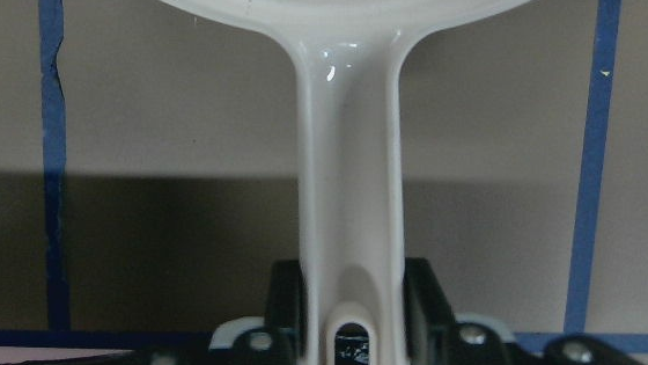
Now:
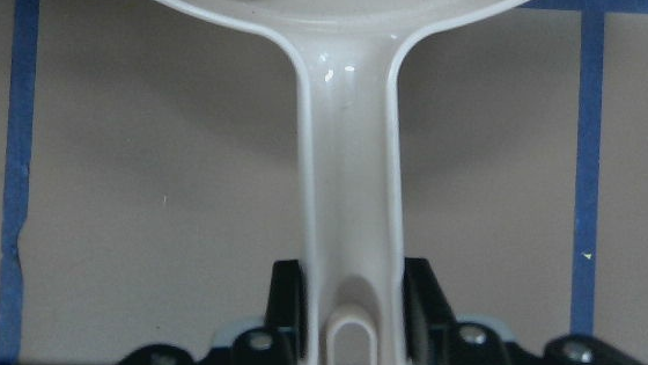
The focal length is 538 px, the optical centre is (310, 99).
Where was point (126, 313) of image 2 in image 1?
[163, 127]
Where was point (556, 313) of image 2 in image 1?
[570, 129]
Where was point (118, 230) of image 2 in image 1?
[151, 50]
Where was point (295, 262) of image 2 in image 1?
on the gripper
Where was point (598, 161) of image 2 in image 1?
out of view
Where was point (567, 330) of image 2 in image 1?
[580, 145]
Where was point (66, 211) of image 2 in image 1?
[100, 32]
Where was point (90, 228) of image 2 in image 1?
[124, 49]
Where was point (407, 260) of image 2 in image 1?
on the gripper
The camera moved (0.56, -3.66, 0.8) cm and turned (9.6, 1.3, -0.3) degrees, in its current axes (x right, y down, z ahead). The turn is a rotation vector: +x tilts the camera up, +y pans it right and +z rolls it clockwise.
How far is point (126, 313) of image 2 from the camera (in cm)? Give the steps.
Same point in image 1: (163, 127)
Lens distortion: small
Corrected for the turn = (163, 127) rotated by (-9.6, -1.3, 0.3) degrees = (146, 219)
Parallax in y = 219 - 313 = -94 px
Pixels from centre = 219 - 99 = 120 px
Depth = (focal length * move down - pixels from centre * move ahead) / parallax = (538 * (-3.66) - 120 * 0.8) / (-94) = (-1969.08 - 96) / (-94) = -2065.08 / (-94) = 22.0 cm
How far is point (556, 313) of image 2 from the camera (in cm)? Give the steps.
Same point in image 1: (570, 129)
Lens distortion: small
Corrected for the turn = (570, 129) rotated by (-9.6, -1.3, 0.3) degrees = (561, 222)
Parallax in y = 222 - 313 = -91 px
Pixels from centre = 222 - 99 = 123 px
Depth = (focal length * move down - pixels from centre * move ahead) / parallax = (538 * (-3.66) - 123 * 0.8) / (-91) = (-1969.08 - 98.4) / (-91) = -2067.48 / (-91) = 22.7 cm
